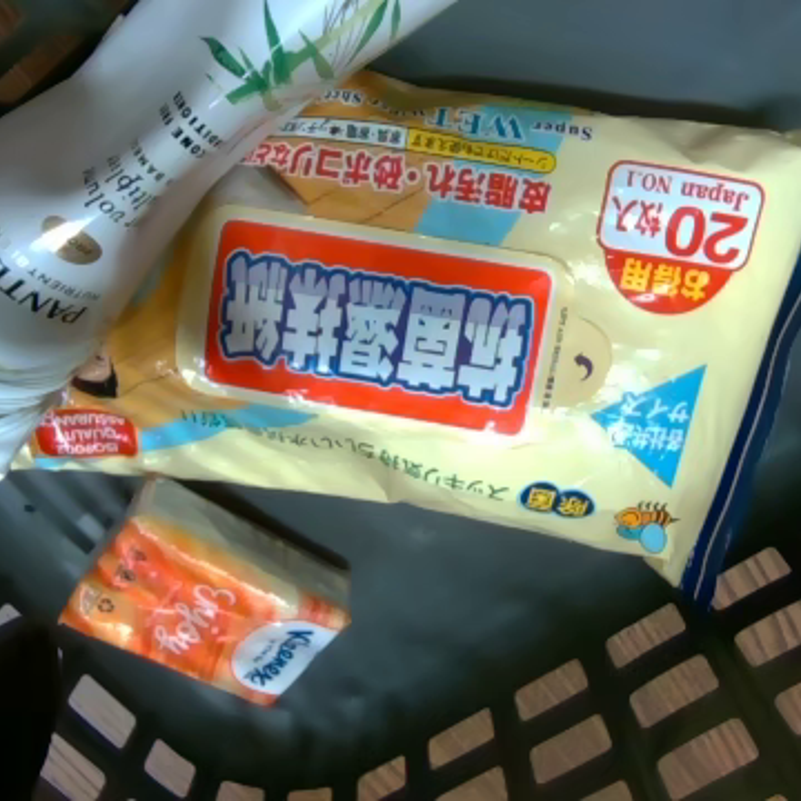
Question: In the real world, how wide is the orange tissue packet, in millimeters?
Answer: 50 millimetres

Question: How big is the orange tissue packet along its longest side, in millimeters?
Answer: 71 millimetres

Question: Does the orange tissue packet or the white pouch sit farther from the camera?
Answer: the orange tissue packet

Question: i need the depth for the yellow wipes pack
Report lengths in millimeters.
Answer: 177 millimetres

